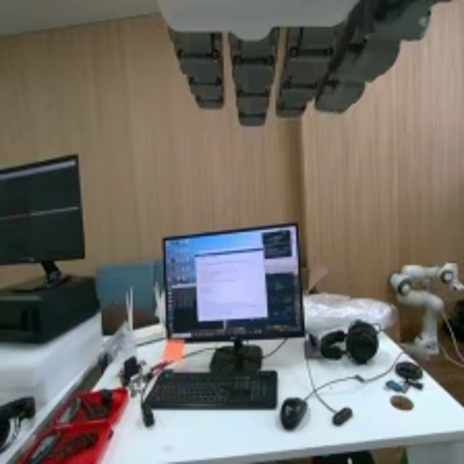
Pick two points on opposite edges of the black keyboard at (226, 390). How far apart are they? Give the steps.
Real size: about 42.4 cm
Opposite edges: (152, 390), (276, 390)
Size in the image = 276 - 152 = 124 px
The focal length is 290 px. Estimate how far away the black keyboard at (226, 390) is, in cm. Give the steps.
Depth = focal length * real size / size in the image = 290 * 42.4 / 124 = 99.2 cm
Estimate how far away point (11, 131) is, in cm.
259.7
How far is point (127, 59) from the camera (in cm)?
256.2
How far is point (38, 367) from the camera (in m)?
0.965
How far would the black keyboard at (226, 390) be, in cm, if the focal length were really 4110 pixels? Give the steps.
Depth = focal length * real size / size in the image = 4110 * 42.4 / 124 = 1405.4 cm
